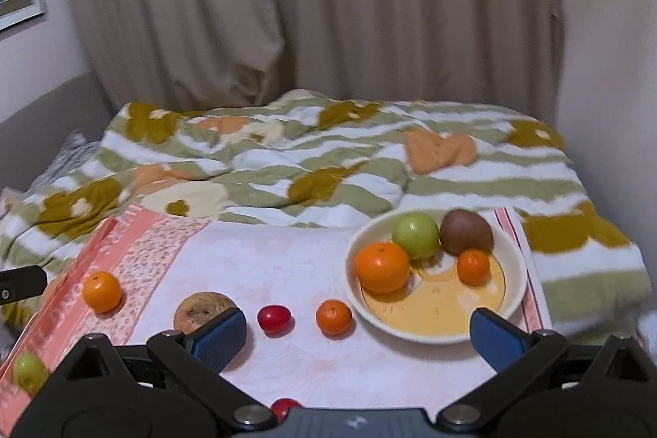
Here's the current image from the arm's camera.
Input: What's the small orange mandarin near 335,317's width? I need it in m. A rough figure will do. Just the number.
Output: 0.04
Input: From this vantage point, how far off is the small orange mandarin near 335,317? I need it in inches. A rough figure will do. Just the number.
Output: 13
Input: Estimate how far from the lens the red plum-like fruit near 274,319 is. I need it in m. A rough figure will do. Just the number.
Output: 0.35
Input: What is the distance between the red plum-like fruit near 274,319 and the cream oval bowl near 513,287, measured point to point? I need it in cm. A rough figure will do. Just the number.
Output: 25
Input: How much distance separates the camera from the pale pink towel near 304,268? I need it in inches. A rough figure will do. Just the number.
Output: 17
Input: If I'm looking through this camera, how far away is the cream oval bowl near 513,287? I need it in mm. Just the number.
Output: 346
